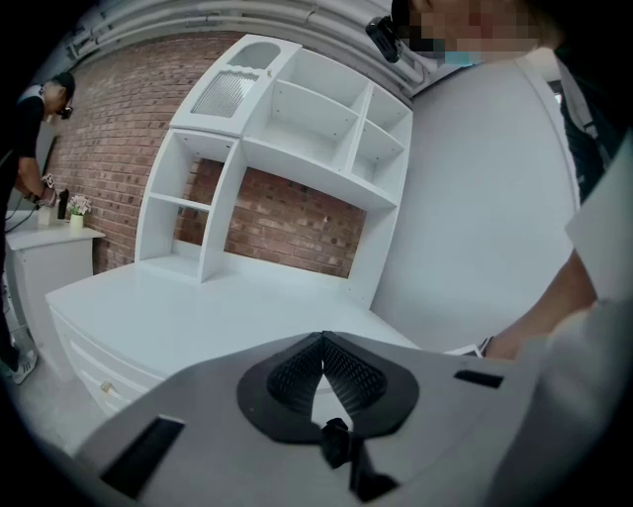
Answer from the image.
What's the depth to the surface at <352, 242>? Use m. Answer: 0.944 metres
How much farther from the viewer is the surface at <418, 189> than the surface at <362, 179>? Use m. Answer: 0.326 metres
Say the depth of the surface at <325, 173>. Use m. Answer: 0.537 metres
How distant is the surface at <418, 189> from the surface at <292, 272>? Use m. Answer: 1.004 metres
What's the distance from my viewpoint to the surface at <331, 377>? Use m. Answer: 0.088 metres
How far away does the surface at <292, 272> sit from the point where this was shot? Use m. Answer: 0.765 metres
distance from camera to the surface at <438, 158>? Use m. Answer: 0.728 metres
